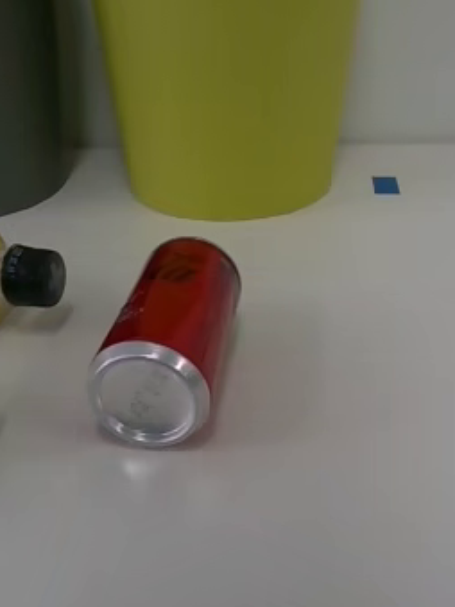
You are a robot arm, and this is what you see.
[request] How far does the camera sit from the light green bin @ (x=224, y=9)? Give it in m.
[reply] About 0.434 metres from the camera.
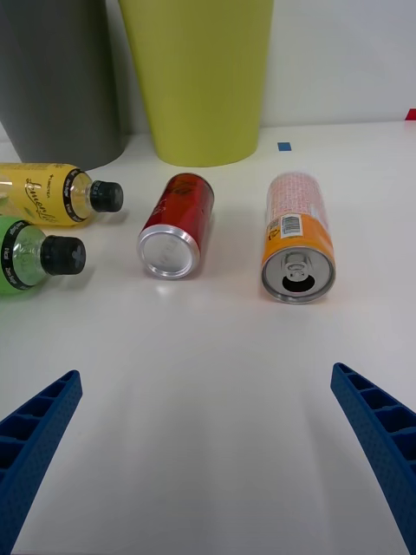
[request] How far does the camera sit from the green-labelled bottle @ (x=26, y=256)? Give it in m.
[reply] About 0.257 metres from the camera.
